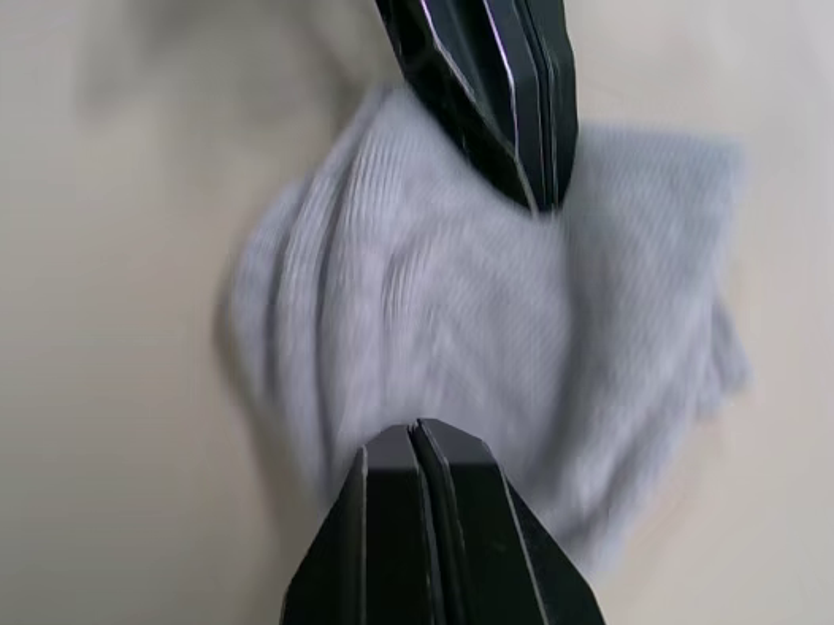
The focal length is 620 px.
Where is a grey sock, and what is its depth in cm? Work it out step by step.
Pixel: (400, 294)
Edges: (235, 286), (745, 371)
Size in pixels = √((745 − 235)² + (371 − 286)²) = 517 px
Real size ≈ 9.1 cm
Distance = focal length × real size ÷ size in pixels = 620 × 9.1 ÷ 517 = 10.9 cm
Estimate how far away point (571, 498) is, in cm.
10.0
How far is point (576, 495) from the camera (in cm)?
10.0
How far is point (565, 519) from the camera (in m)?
0.099
